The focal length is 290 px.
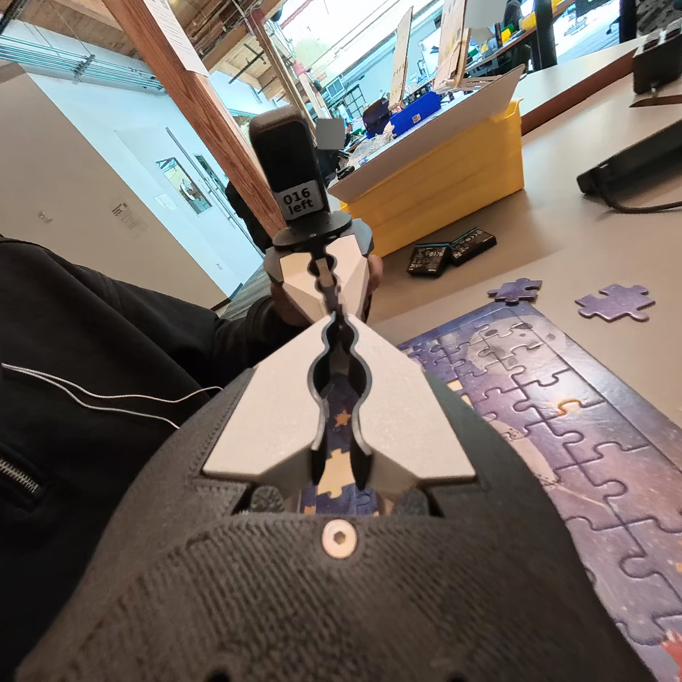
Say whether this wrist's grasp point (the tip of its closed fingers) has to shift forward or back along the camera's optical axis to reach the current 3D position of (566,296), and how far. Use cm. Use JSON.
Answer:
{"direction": "forward", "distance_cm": 6.8}

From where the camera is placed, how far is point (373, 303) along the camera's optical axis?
0.377 metres

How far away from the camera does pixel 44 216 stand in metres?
3.272

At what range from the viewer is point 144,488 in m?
0.061

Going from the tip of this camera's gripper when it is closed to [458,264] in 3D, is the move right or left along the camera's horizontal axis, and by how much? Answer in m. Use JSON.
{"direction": "right", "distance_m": 0.136}

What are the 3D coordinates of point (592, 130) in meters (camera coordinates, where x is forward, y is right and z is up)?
(0.411, 0.361, 0.303)

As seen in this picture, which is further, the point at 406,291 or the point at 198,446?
the point at 406,291

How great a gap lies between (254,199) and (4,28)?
3296 millimetres

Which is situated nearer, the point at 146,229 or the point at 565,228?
the point at 565,228

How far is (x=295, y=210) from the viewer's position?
262 millimetres

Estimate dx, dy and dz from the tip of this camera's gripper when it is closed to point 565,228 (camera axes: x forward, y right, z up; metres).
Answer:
(0.128, 0.221, 0.096)

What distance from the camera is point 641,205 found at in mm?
250

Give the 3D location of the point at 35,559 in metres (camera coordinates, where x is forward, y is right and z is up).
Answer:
(0.175, -0.187, -0.134)

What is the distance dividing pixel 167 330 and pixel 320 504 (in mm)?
283

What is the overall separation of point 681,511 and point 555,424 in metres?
0.053

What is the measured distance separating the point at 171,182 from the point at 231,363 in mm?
4986

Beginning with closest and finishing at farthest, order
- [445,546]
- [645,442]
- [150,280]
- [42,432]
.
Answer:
[445,546]
[645,442]
[42,432]
[150,280]

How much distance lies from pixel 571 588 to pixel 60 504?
0.941 ft

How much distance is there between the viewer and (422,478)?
0.063m

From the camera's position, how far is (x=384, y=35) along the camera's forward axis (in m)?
4.925

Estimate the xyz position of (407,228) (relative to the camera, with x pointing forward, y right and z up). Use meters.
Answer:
(0.431, 0.101, 0.170)

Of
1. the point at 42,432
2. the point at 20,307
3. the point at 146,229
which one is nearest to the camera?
the point at 42,432

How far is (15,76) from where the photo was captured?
280.6 cm

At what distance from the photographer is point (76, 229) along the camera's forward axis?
3409 millimetres

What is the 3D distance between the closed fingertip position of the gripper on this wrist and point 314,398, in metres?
0.076

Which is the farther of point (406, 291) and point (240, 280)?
point (240, 280)

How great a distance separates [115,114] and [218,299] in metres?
2.566
